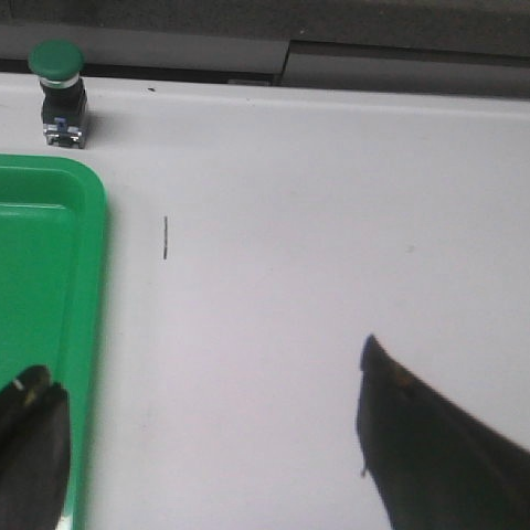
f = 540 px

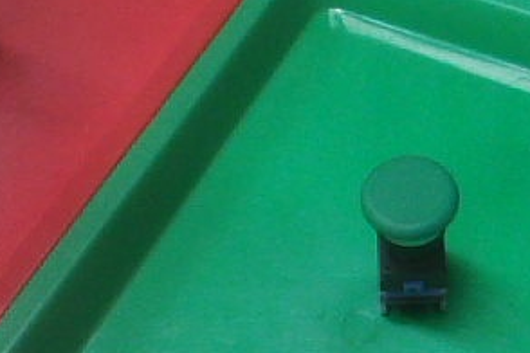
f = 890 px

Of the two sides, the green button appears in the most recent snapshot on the right.
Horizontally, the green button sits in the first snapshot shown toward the left.
